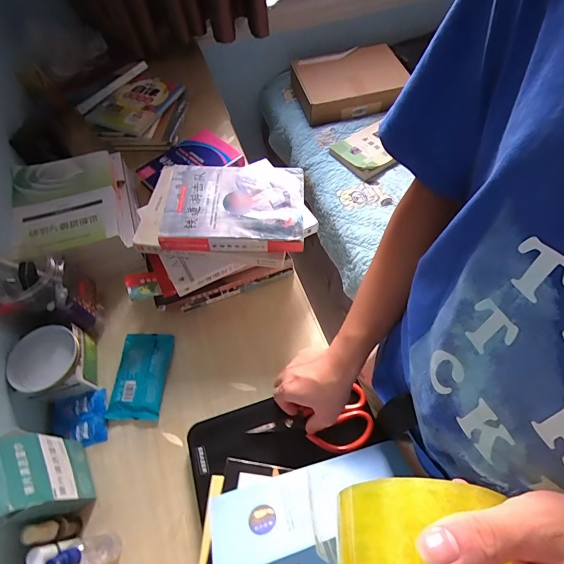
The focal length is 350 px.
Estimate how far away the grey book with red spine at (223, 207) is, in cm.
54.0
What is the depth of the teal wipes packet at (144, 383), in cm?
54.8
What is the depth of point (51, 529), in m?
0.406
